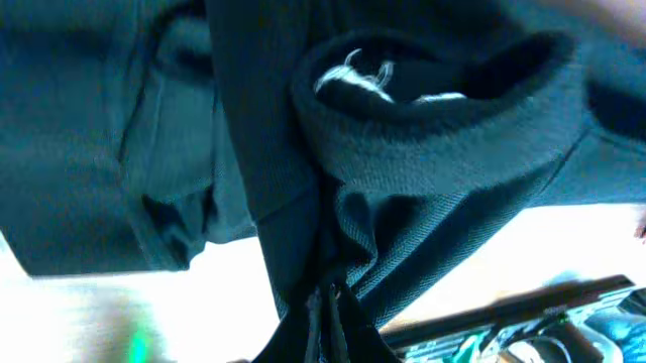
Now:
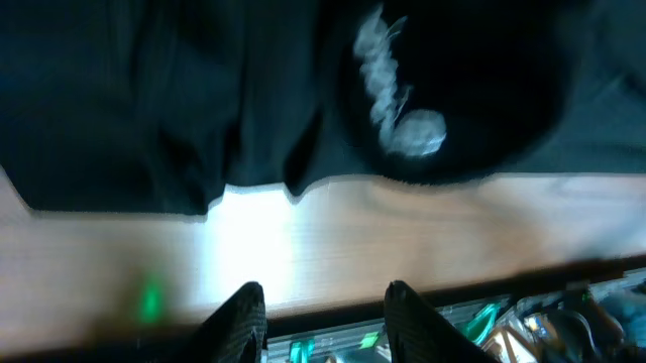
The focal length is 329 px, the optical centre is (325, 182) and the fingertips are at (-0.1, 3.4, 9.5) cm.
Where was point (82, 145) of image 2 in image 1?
[77, 211]
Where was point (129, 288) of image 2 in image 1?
[118, 338]
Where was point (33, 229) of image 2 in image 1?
[31, 289]
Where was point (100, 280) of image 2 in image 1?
[89, 333]
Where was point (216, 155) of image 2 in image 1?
[196, 216]
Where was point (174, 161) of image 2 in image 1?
[156, 224]
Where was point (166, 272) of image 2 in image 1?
[151, 322]
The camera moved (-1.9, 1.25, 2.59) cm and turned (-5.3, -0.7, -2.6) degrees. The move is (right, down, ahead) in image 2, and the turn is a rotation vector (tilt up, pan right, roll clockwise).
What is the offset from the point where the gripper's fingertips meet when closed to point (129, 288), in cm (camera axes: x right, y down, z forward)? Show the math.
Match in image 1: (118, 338)
Lens distortion: small
Corrected for the turn = (118, 338) rotated by (5.3, 0.7, 2.6) degrees = (125, 292)
Parallax in x = 125 - 129 = -4 px, too small to triangulate
Estimated depth ~ 22.2 cm
Right of the camera ~ -13.4 cm
Down from the camera ~ 7.3 cm
From the fingertips = (right, down, depth) - fingertips = (-13.4, 7.3, 22.2) - (-0.1, 3.4, 9.5) = (-13.3, 3.9, 12.7) cm
Is that point where the fingertips would close? no
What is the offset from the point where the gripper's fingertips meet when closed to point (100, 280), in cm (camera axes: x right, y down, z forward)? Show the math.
Match in image 1: (89, 333)
Lens distortion: small
Corrected for the turn = (89, 333) rotated by (5.3, 0.7, 2.6) degrees = (98, 286)
Parallax in y = 286 - 280 = 6 px, too small to triangulate
Estimated depth ~ 20.9 cm
Right of the camera ~ -14.5 cm
Down from the camera ~ 6.4 cm
From the fingertips = (right, down, depth) - fingertips = (-14.5, 6.4, 20.9) - (-0.1, 3.4, 9.5) = (-14.4, 3.0, 11.4) cm
Is that point where the fingertips would close? no
